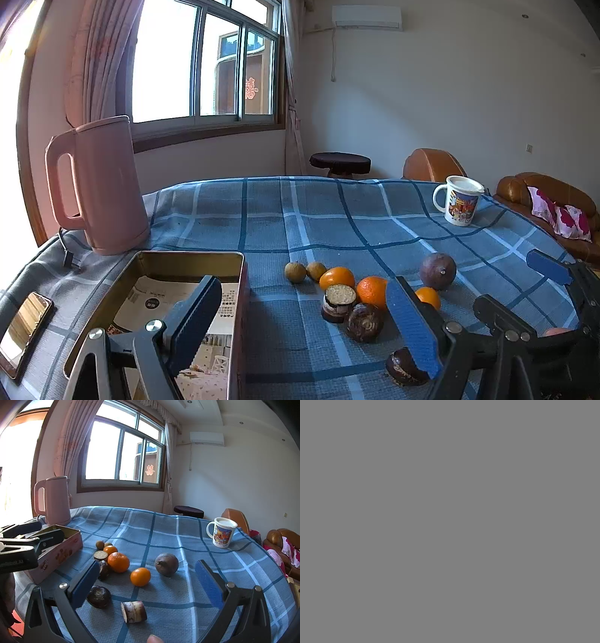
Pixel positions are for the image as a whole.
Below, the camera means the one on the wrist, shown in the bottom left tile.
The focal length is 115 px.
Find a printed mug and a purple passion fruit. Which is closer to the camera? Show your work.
Printed mug: pixel (222, 533), depth ≈ 34.2 cm
Purple passion fruit: pixel (166, 564), depth ≈ 21.1 cm
Comparison: 21.1 < 34.2
Closer: purple passion fruit
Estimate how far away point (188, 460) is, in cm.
217.0
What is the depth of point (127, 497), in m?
1.69
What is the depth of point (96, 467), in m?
1.22
